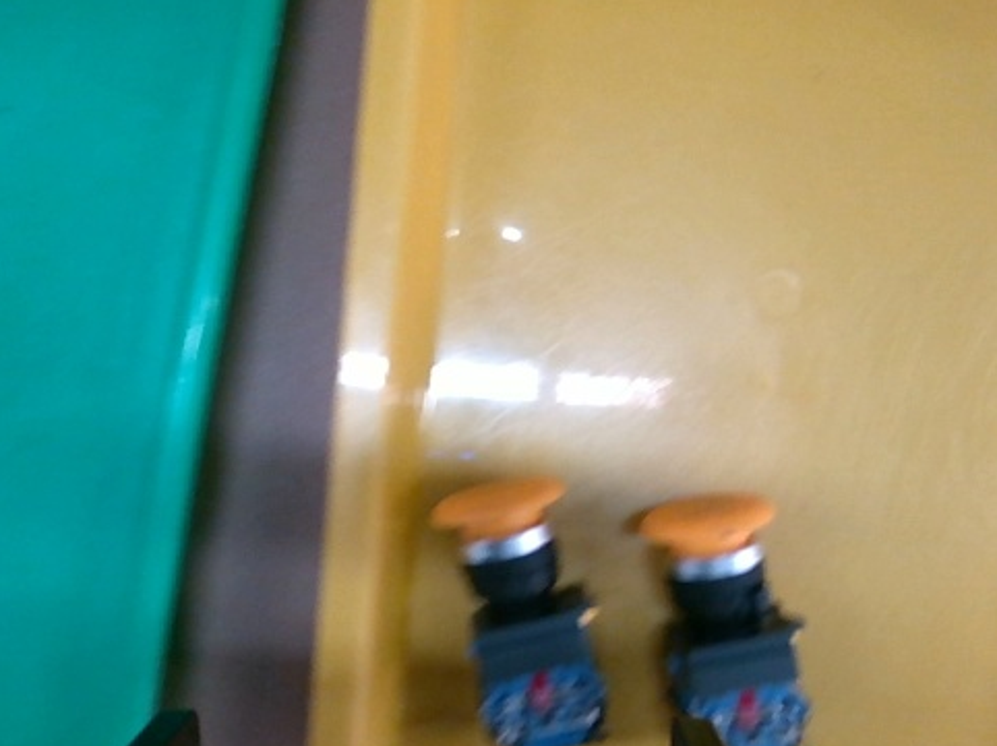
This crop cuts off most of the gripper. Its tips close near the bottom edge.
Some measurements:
How much further along its pointing direction must the tool tip go to reach the level of the yellow tray at (782, 224)? Answer in a sentence.
Answer: The approach-axis offset between the TCP and the yellow tray at (782, 224) is 10.5 cm.
what's the forward distance to the yellow-capped button at (501, 509) from the fingertips along the gripper's pointing direction
Answer in a sentence.
Answer: Along the gripper's pointing direction, the yellow-capped button at (501, 509) lies ahead of the fingertips by 7.1 cm.
What distance is the green tray at (46, 110) from the robot's fingertips? Answer in a sentence.
Answer: The gap from the gripper tips to the green tray at (46, 110) is around 22.6 cm.
sideways + vertical offset from gripper axis to the yellow-capped button at (501, 509)
Answer in a sentence.
Answer: Aligning the claw with the yellow-capped button at (501, 509) in the gripper frame takes 1.3 cm to the right and 3.3 cm up.
how far should the hand go to the side and up or down to be in front of the yellow tray at (782, 224)
Answer in a sentence.
Answer: The planar move that aligns the end effector with the yellow tray at (782, 224) is 10.4 cm to the right and 11.9 cm up.
